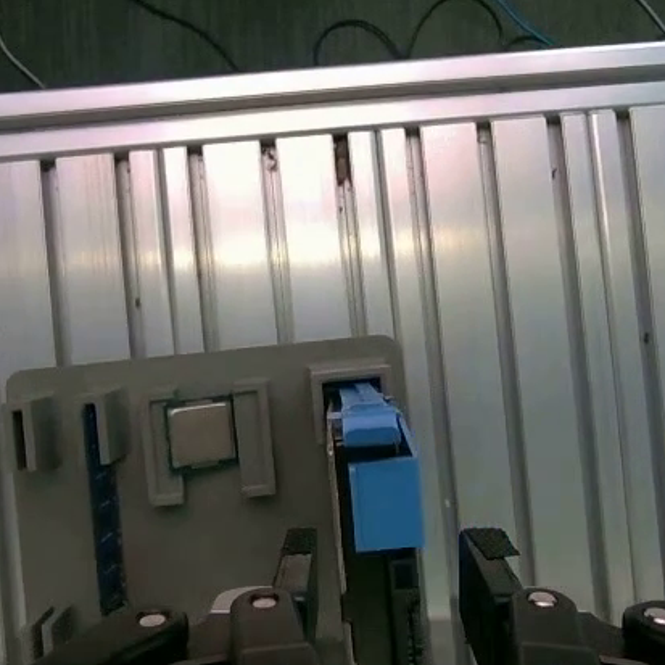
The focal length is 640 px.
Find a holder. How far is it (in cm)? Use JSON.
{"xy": [57, 546], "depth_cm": 33.0}
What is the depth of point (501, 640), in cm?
10.9
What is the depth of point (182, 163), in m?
0.348
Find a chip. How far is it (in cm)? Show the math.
Position in the image: (202, 435)
Edges: (197, 401), (205, 467)
Apparent span = sqrt((205 - 197)^2 + (467 - 401)^2) = 66 px
Actual span: about 3.4 cm
Depth = focal length * actual span / apparent span = 640 * 3.4 / 66 = 33.0 cm
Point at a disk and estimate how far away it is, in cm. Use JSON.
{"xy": [379, 480], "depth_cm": 18.7}
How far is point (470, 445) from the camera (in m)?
0.349
